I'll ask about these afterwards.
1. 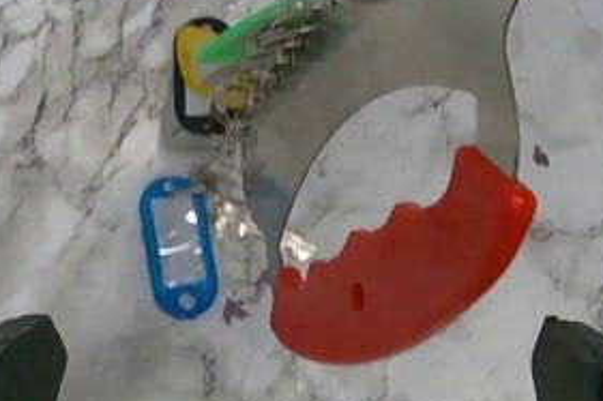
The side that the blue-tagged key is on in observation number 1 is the left.
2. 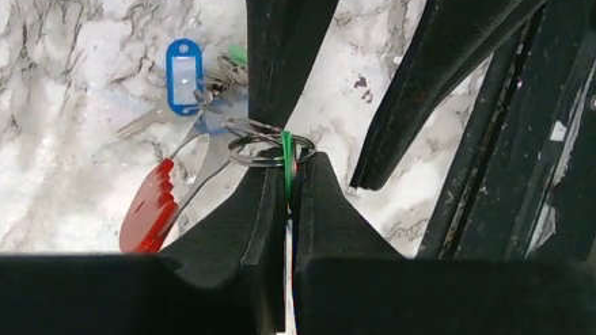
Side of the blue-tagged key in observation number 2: left.
